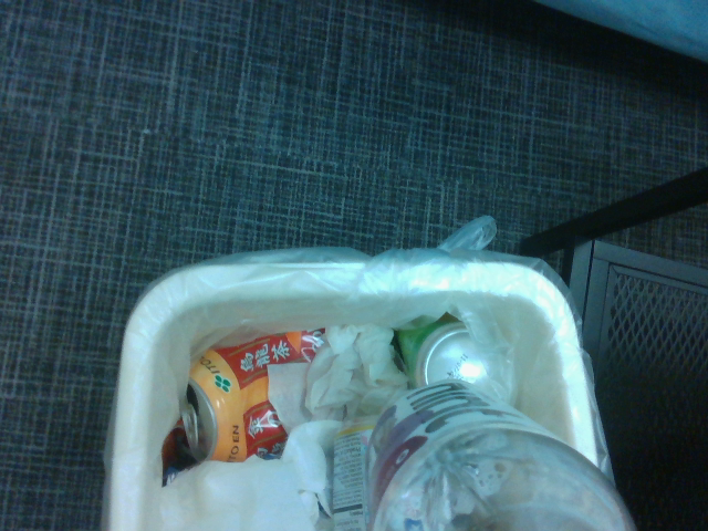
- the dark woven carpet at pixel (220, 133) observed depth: 0.68 meters
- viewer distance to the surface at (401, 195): 0.72 meters
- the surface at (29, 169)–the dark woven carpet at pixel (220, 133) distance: 0.18 meters
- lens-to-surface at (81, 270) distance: 0.63 meters
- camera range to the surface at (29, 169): 0.63 meters
